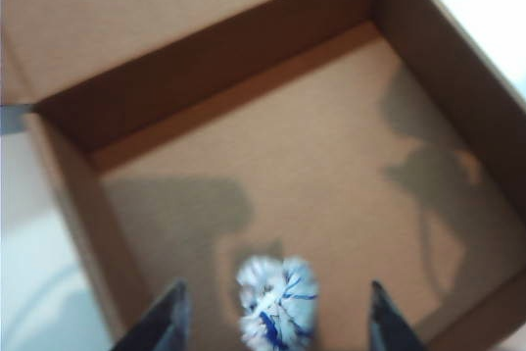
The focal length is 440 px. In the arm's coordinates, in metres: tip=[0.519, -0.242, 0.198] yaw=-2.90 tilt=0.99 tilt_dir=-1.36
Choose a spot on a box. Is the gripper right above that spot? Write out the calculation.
Box: at (208, 38)
Where the gripper would land: (284, 330)
Gap right in the picture ≈ -0.048 m
Gap up in the picture ≈ 0.134 m
Picture right, in the arm's axes = (cos(yaw), sin(yaw)) = (cos(-2.90), sin(-2.90)) = (-0.971, -0.239)
Picture up, in the arm's axes = (-sin(yaw), cos(yaw)) = (0.239, -0.971)
Move = gap right × picture right + gap up × picture up = -0.048 × (-0.971, -0.239) + 0.134 × (0.239, -0.971) = (0.079, -0.119) m
Target = tip + move = (0.519, -0.242) + (0.079, -0.119) = (0.598, -0.361) m
Distance to move = √(0.079² + (-0.119)²) = 0.143 m
Lined up (within 0.02 m)? 0.143 ≥ 0.02, so no
